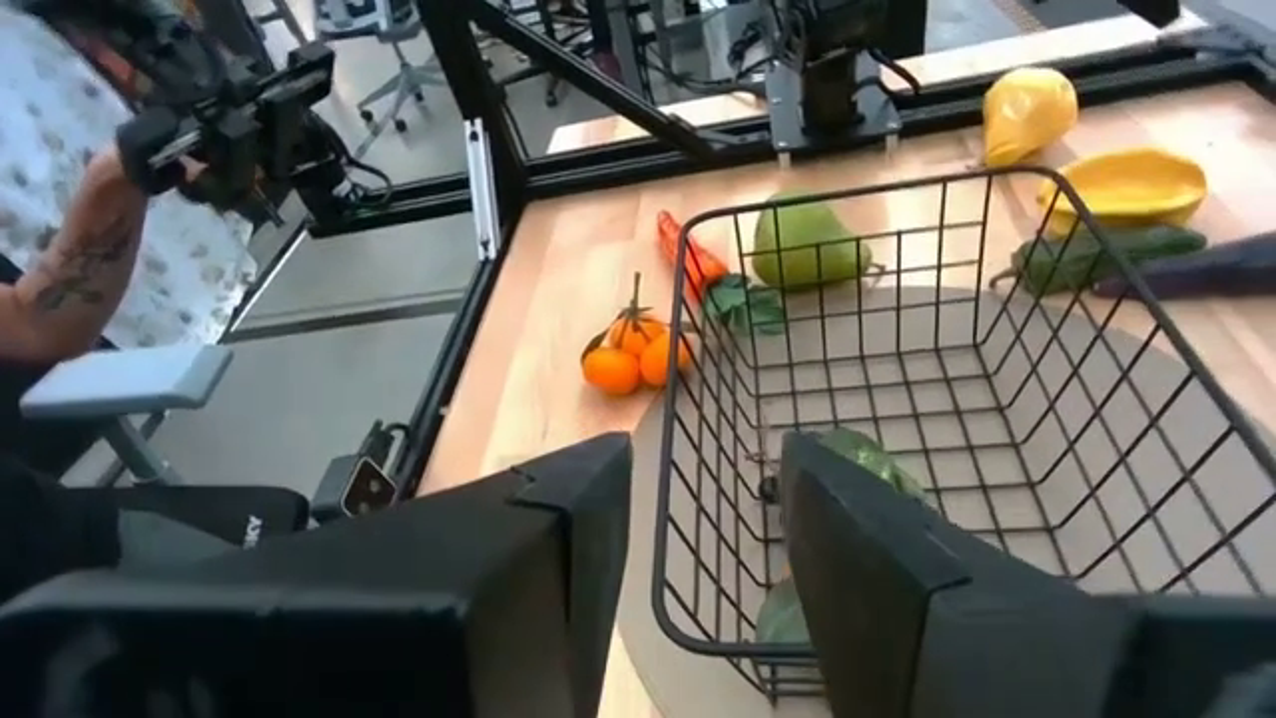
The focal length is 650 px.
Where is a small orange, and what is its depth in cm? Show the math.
Pixel: (609, 367)
Edges: (583, 370), (640, 370)
Size in pixels = 640 - 583 = 57 px
Real size ≈ 4.1 cm
Depth = focal length × real size / size in pixels = 650 × 4.1 / 57 = 46.8 cm
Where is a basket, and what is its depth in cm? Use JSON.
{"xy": [1047, 459], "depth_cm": 36.0}
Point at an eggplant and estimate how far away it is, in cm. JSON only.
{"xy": [1229, 270], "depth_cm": 40.9}
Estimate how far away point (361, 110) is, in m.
3.111
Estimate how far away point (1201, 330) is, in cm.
41.0
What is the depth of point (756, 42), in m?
2.280
